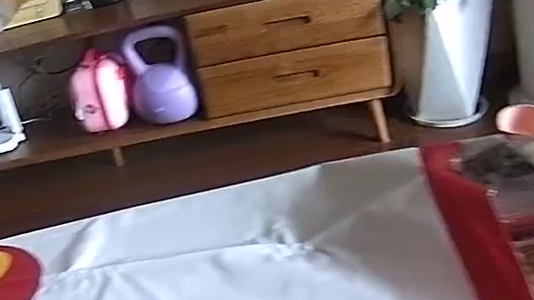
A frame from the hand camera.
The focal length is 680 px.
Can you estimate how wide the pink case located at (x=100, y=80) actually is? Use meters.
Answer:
0.155 m
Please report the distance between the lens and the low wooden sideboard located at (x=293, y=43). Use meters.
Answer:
1.660 m
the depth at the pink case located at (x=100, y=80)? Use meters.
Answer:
1.757 m
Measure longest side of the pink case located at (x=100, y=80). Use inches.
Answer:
8.6 in
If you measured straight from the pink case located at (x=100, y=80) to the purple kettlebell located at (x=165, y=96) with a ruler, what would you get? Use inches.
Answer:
7.1 in
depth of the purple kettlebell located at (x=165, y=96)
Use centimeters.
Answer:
174.8 cm
